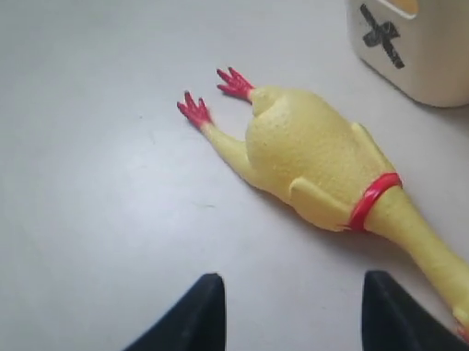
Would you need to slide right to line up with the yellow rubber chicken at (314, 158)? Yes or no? Yes
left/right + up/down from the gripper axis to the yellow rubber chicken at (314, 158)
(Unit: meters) Right: 0.018 m, down: 0.024 m
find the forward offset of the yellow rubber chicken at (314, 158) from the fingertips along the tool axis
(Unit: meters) 0.205 m
